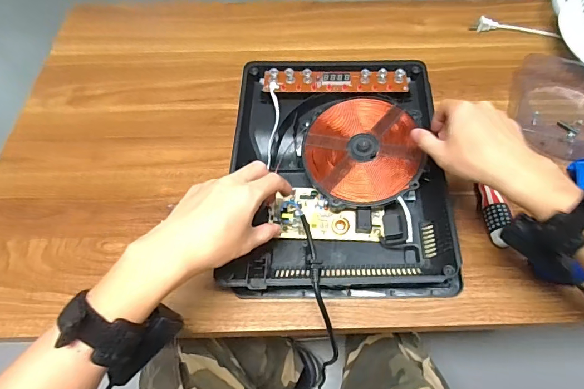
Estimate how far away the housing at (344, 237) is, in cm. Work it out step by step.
Edge pixels: (214, 271), (461, 271)
True size ≈ 33.0 cm
Size in the image = 461 - 214 = 247 px
Focal length ≈ 400 px
Distance = focal length * true size / size in the image = 400 * 33.0 / 247 = 53.4 cm
